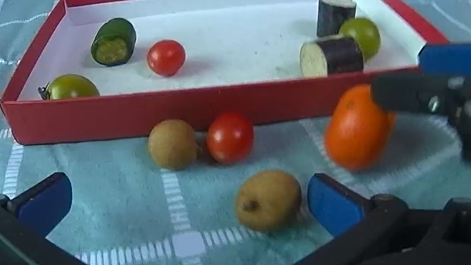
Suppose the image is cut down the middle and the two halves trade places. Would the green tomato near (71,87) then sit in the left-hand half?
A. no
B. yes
A
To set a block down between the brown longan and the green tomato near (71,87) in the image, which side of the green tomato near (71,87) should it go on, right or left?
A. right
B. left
A
